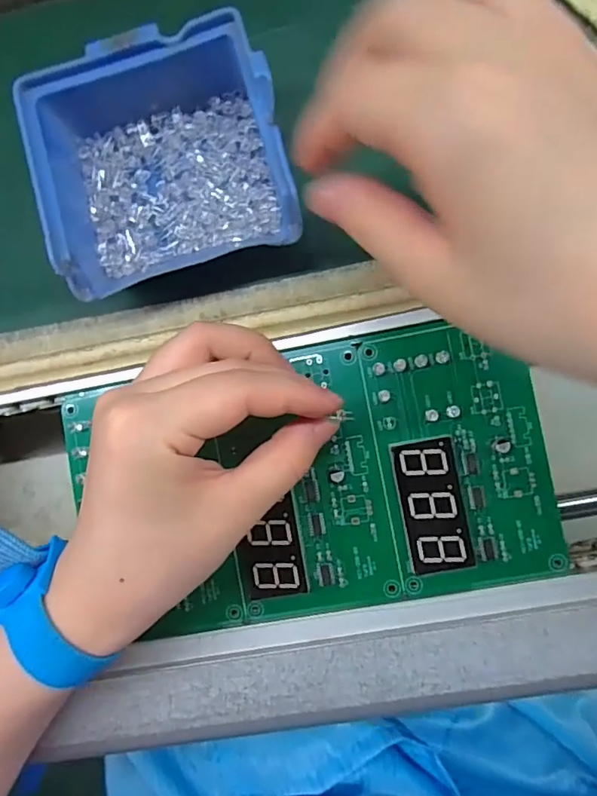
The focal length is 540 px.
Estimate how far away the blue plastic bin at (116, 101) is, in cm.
23.7
